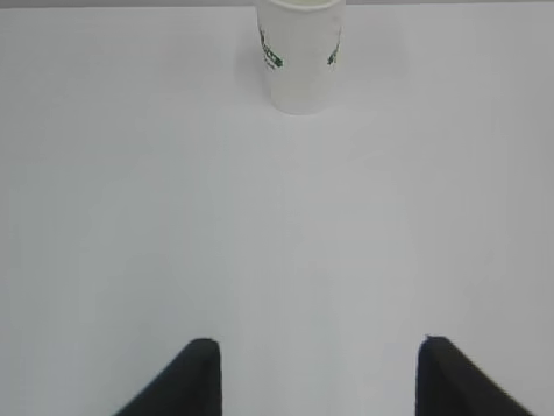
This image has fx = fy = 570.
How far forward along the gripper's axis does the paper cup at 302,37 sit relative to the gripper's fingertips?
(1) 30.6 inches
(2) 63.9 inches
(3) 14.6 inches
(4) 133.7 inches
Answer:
3
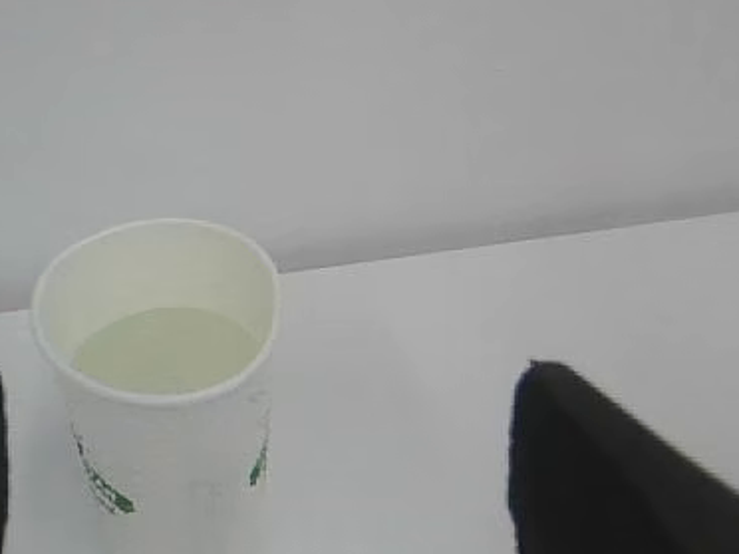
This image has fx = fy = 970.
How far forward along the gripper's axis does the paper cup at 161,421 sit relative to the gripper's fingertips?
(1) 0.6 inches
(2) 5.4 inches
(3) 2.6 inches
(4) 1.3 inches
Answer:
2
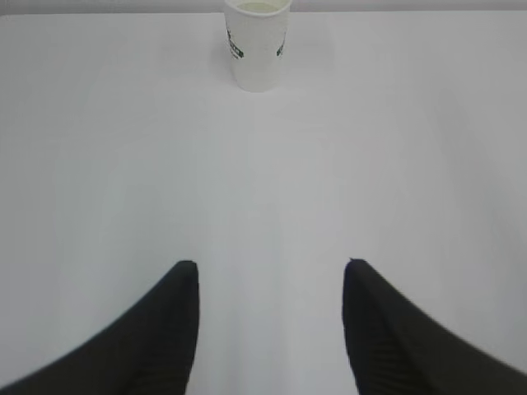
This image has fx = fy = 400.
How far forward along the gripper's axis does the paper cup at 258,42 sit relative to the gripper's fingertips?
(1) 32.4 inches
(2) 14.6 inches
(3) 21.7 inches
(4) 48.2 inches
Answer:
2
